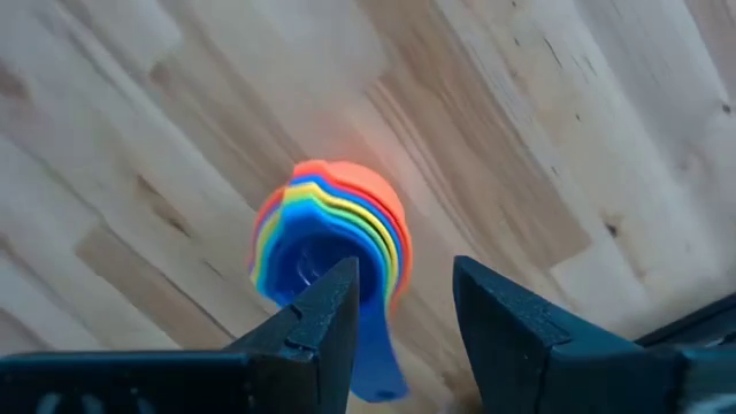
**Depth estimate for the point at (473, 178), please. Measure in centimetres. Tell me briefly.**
Looks like 23.5 centimeters.

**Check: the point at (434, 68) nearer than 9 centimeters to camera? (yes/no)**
No.

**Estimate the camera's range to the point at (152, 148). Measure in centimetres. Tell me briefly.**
Looks like 23.9 centimeters.

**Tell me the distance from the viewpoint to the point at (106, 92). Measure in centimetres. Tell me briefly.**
Around 22.8 centimeters.

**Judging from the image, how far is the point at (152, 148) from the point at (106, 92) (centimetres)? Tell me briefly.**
Around 4.1 centimeters, point to point.

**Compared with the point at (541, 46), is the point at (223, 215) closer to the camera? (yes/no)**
No.

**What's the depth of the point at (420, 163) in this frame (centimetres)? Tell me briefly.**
About 23.3 centimeters from the camera.

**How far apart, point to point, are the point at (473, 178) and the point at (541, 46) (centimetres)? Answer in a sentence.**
I'd say 8.3 centimeters.

